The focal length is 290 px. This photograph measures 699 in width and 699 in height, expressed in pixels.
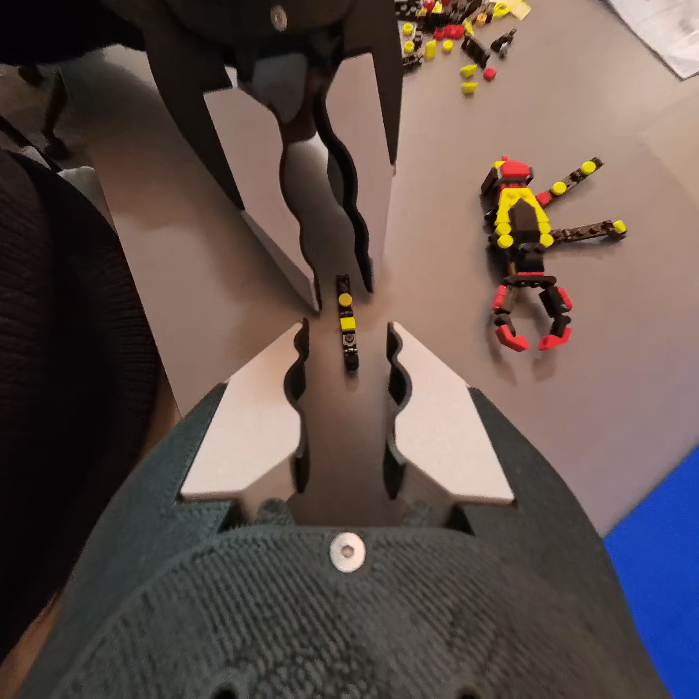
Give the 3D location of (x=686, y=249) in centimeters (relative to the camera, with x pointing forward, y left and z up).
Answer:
(19.6, -22.5, 6.7)

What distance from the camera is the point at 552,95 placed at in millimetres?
226

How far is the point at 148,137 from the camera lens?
20.8 centimetres

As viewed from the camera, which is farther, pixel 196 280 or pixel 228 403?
pixel 196 280

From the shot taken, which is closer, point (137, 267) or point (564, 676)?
point (564, 676)

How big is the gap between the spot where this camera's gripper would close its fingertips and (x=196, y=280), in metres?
0.105

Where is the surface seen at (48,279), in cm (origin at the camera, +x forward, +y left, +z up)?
(15.0, 15.3, 3.6)

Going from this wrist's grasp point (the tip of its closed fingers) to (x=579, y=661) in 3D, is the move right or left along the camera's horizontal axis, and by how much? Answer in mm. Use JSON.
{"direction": "right", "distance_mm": 31}

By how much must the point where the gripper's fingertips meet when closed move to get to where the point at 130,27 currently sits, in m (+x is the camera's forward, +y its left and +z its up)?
(0.029, 0.136, 0.185)

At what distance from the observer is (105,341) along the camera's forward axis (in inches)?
6.99

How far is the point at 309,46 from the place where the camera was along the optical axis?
0.378ft

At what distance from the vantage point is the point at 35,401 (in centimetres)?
13.4

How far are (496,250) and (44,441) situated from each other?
26.8 centimetres

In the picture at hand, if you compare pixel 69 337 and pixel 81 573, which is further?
pixel 69 337

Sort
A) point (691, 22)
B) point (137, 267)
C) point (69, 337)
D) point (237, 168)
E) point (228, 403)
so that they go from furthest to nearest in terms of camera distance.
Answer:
point (691, 22), point (137, 267), point (69, 337), point (237, 168), point (228, 403)

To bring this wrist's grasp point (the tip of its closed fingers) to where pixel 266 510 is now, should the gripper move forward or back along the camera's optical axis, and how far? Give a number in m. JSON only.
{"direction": "back", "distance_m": 0.094}

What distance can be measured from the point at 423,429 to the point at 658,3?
0.430 meters

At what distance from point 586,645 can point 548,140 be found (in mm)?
285

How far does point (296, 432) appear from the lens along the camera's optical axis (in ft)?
0.251

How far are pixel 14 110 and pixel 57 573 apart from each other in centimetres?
172.3

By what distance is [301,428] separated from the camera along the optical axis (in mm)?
78

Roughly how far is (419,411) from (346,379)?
0.296 ft

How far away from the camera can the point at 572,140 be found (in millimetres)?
216

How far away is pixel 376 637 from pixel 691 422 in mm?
231

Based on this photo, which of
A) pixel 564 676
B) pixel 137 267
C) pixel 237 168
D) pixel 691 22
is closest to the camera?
pixel 564 676

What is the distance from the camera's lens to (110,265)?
19.3 centimetres

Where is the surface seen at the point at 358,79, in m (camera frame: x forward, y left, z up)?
(0.121, -0.004, 0.112)
